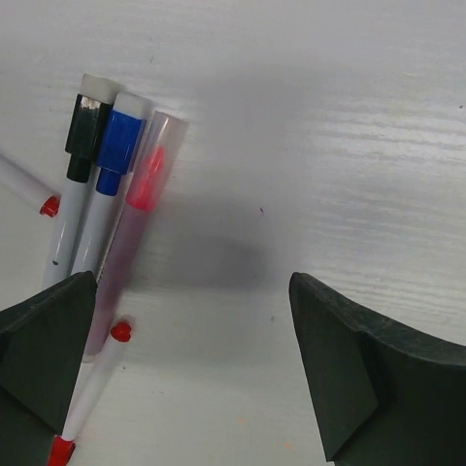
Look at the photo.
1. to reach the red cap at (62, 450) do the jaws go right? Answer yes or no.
No.
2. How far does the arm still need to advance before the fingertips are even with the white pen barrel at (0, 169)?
Approximately 40 millimetres.
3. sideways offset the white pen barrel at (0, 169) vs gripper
Left by 80 millimetres.
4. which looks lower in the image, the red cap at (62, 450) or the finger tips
The red cap at (62, 450).
